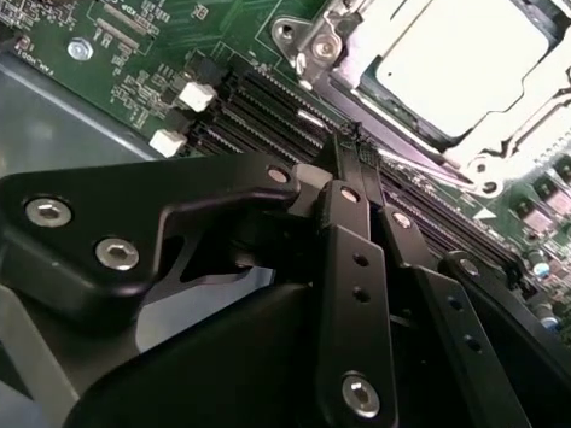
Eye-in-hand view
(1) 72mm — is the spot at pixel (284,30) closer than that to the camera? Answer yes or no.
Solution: No.
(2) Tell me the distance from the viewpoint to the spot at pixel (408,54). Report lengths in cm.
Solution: 14.4cm.
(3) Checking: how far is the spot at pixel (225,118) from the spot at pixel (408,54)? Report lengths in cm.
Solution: 6.5cm.
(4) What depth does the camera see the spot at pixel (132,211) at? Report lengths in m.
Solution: 0.082m.
